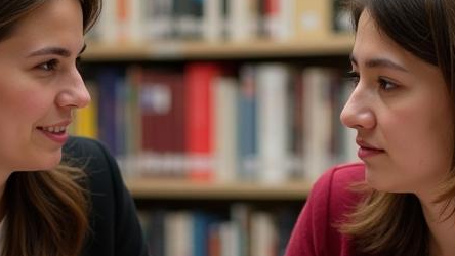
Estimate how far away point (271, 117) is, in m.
3.88
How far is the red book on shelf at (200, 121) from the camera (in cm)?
397.1
